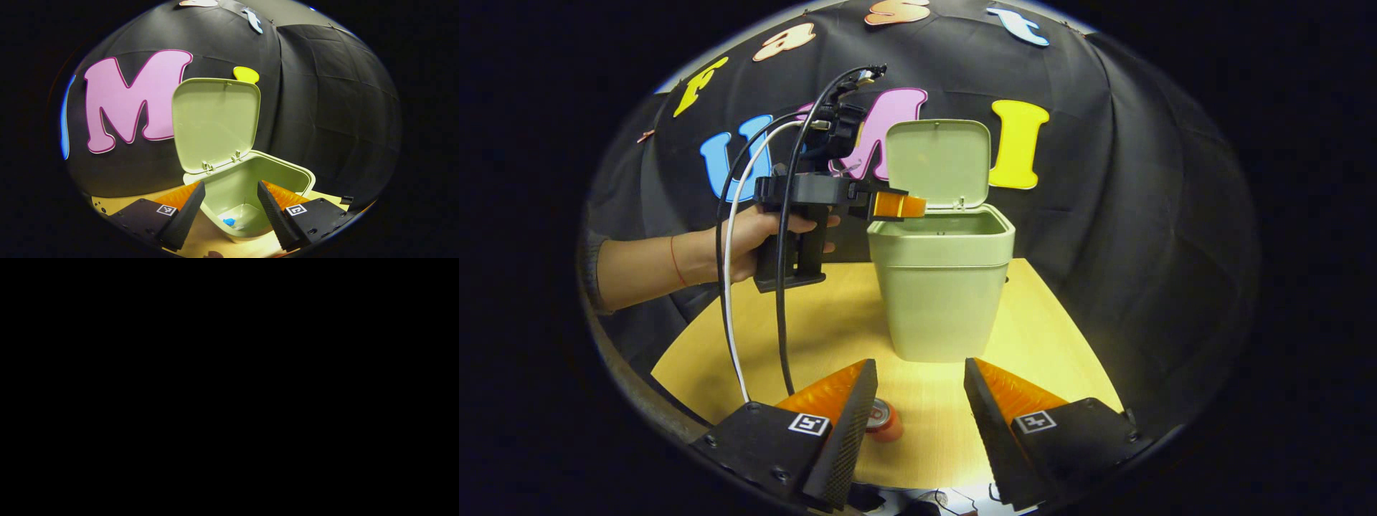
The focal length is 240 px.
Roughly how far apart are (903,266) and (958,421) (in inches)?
11.43

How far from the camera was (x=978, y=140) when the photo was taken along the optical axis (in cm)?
35.3

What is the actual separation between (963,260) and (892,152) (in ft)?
0.901

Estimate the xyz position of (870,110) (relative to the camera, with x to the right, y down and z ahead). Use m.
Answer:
(-0.118, -0.438, 0.441)

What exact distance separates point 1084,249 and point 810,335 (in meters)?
0.898

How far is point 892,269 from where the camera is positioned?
309 millimetres

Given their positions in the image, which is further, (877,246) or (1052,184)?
(1052,184)

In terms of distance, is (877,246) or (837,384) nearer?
(837,384)

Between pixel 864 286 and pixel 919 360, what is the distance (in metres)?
0.338

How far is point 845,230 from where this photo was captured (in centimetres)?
71.0

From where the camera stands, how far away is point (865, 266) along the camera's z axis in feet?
2.588

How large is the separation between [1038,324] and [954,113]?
620 millimetres

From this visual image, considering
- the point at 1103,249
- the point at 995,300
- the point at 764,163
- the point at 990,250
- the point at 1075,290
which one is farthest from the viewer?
the point at 1075,290

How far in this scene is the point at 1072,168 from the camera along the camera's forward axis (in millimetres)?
513

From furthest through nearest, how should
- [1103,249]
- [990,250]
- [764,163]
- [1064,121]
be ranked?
1. [1103,249]
2. [764,163]
3. [1064,121]
4. [990,250]

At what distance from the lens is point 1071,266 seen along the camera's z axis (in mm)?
729

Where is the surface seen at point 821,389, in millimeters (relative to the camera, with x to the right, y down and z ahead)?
(-52, 75, 98)

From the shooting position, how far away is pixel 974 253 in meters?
0.281

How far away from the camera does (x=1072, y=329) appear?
434 millimetres

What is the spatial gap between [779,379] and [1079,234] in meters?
0.991

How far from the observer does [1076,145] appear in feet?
1.506

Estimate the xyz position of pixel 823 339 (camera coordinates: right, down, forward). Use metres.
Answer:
(-0.215, 0.189, 0.471)

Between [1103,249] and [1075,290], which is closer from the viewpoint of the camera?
[1103,249]
